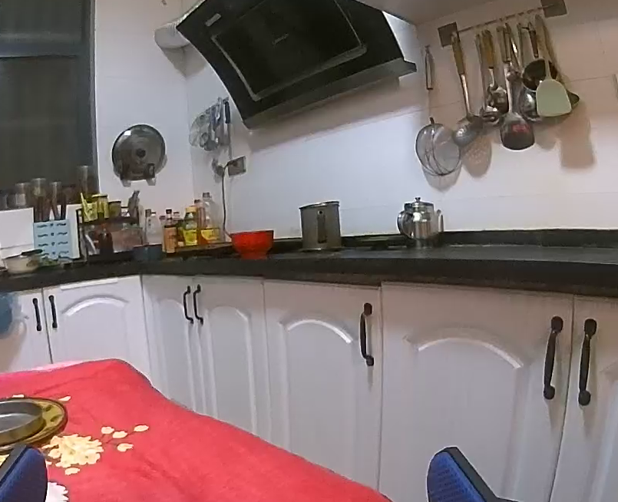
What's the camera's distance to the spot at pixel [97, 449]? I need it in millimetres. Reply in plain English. From the lens, the spot at pixel [97, 449] is about 440 mm away.
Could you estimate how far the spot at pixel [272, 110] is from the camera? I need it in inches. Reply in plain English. The distance from the camera to the spot at pixel [272, 110] is 74.7 in.
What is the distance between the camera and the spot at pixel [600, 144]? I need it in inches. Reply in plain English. The spot at pixel [600, 144] is at a depth of 40.4 in.
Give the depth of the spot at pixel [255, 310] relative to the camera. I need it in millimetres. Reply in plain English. Looking through the camera, the spot at pixel [255, 310] is about 1251 mm away.
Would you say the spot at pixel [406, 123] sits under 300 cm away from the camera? Yes.
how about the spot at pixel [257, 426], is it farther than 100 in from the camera No.
